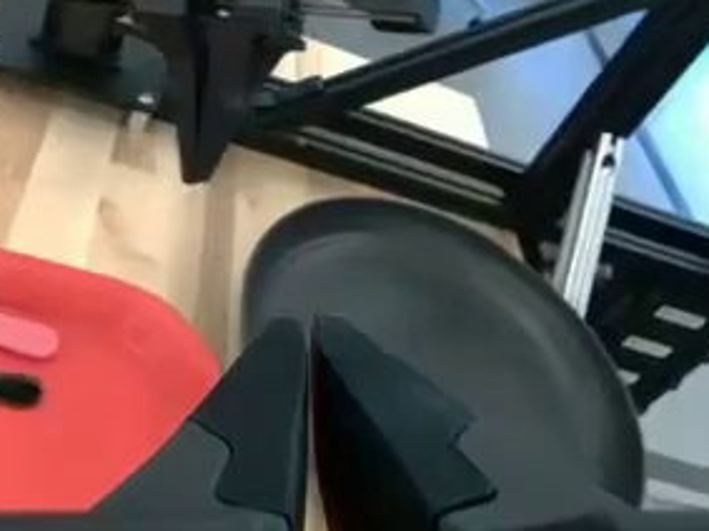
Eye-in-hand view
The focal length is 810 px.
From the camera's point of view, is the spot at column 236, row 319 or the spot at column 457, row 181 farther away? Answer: spot at column 457, row 181
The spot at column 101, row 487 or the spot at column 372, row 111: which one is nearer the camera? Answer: spot at column 101, row 487
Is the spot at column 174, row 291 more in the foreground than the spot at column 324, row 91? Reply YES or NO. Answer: YES.
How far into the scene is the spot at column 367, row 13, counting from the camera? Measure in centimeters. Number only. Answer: 31.6
